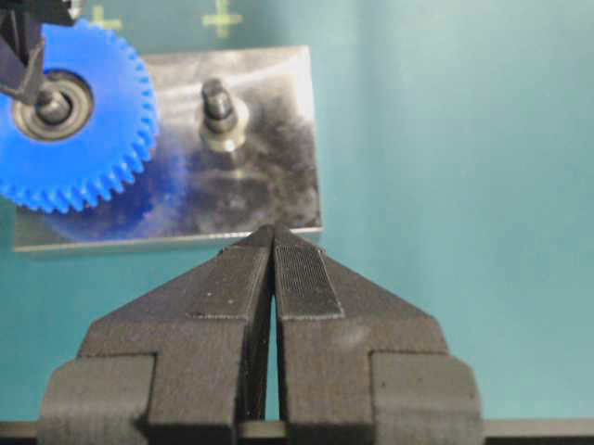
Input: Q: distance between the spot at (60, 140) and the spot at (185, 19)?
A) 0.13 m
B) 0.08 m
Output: A
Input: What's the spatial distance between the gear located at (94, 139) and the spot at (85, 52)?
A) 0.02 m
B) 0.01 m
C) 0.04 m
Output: C
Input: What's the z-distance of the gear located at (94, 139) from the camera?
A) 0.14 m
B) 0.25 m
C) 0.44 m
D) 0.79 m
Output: B
